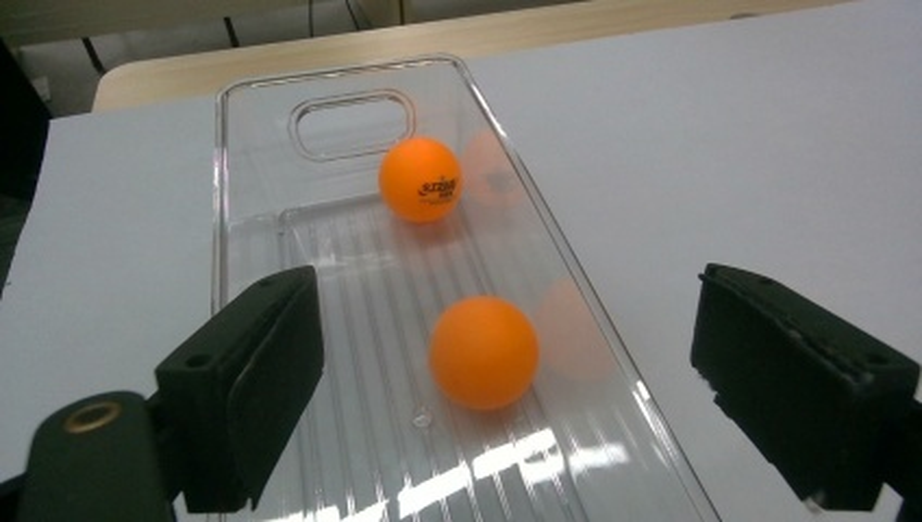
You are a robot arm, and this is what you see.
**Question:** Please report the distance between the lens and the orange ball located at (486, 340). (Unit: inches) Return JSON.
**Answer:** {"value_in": 6.2}

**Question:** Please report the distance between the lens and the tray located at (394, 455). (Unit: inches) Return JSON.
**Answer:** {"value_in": 6.9}

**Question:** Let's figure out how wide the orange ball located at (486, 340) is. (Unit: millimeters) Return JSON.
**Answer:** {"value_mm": 37}

